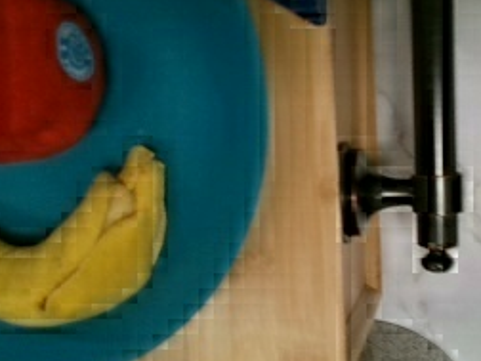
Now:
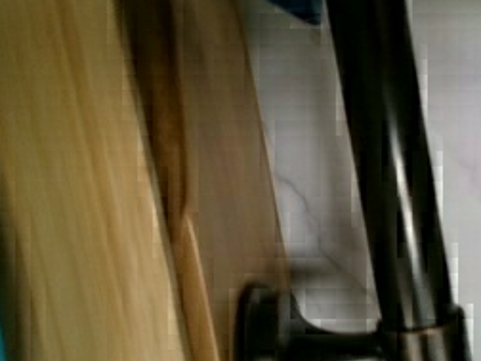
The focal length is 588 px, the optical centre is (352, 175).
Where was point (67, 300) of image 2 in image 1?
[283, 109]
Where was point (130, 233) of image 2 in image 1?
[317, 80]
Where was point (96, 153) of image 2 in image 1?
[307, 39]
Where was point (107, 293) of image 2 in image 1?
[302, 108]
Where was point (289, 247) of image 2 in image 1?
[380, 140]
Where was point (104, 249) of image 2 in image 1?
[304, 86]
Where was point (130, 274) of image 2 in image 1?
[315, 100]
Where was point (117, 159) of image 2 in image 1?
[317, 43]
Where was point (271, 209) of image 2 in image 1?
[373, 110]
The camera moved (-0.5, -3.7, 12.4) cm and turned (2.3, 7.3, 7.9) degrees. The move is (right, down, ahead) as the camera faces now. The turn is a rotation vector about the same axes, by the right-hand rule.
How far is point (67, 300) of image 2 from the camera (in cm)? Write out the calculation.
In image 1: (283, 109)
Lens distortion: small
With the camera's turn undone = (283, 109) rotated by (-2.3, -7.3, -7.9) degrees = (199, 147)
Disparity in y = 147 - 300 = -153 px
Pixels from centre = 147 - 175 = -28 px
Depth = (focal length · move down - pixels from centre · move ahead) / disparity = (588 · (-3.7) - (-28) · 12.4) / (-153) = (-2175.6 - (-347.2)) / (-153) = -1828.4 / (-153) = 12.0 cm
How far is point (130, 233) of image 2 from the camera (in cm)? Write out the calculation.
In image 1: (317, 80)
Lens distortion: small
With the camera's turn undone = (317, 80) rotated by (-2.3, -7.3, -7.9) degrees = (230, 114)
Disparity in y = 114 - 233 = -119 px
Pixels from centre = 114 - 175 = -61 px
Depth = (focal length · move down - pixels from centre · move ahead) / disparity = (588 · (-3.7) - (-61) · 12.4) / (-119) = (-2175.6 - (-756.4)) / (-119) = -1419.2 / (-119) = 11.9 cm
